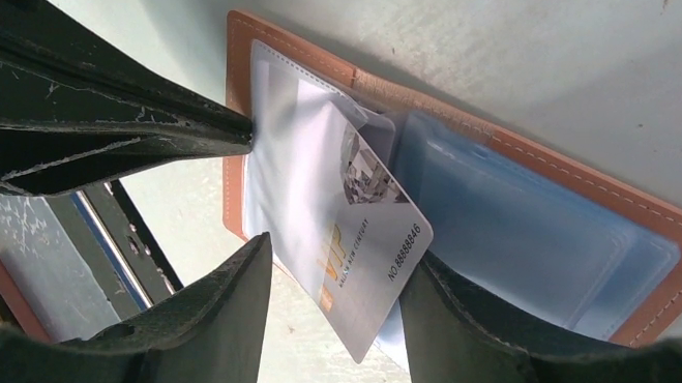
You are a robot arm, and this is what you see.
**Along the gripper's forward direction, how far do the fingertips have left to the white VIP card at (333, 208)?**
0.7 cm

